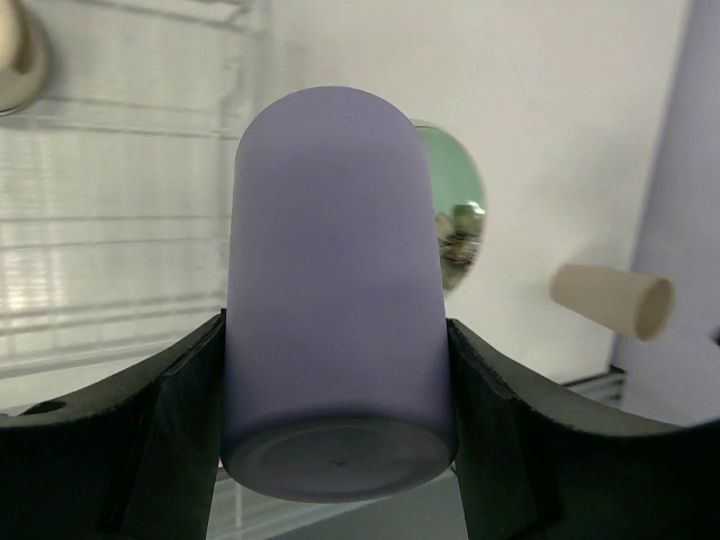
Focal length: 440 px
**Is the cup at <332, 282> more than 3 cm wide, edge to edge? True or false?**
true

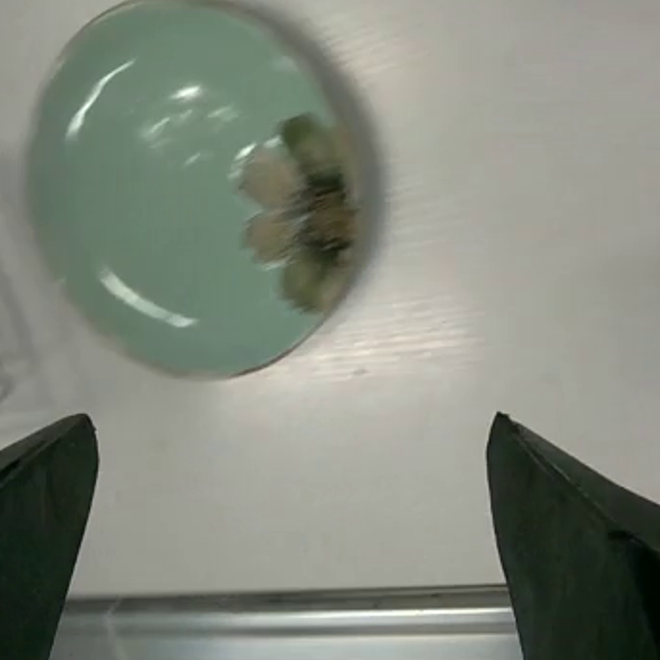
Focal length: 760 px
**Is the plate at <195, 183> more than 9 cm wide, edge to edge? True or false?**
true

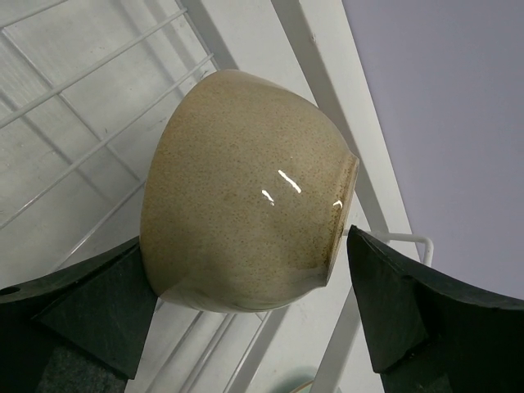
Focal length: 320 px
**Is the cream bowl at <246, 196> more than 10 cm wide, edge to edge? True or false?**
false

